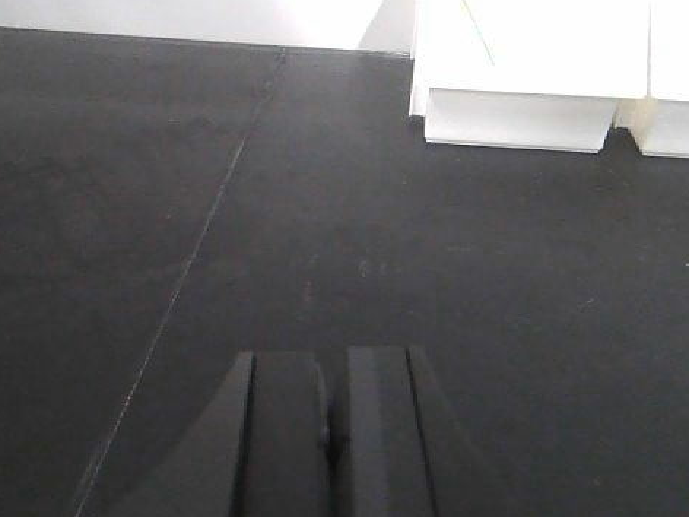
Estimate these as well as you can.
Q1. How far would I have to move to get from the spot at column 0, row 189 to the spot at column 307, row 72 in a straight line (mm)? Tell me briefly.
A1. 292 mm

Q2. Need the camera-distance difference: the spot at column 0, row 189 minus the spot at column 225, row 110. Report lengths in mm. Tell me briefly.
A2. Looks like -115 mm.

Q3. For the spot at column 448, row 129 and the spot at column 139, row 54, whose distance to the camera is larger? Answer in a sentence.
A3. The spot at column 139, row 54 is farther.

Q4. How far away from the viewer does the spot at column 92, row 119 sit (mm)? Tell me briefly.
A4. Maybe 560 mm.

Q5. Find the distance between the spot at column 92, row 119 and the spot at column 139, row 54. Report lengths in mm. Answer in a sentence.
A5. It's about 134 mm.

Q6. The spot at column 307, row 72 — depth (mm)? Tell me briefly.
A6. Looks like 649 mm.

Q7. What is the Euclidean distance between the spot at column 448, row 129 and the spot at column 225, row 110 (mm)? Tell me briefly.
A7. Close to 183 mm.

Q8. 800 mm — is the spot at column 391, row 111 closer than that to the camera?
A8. yes

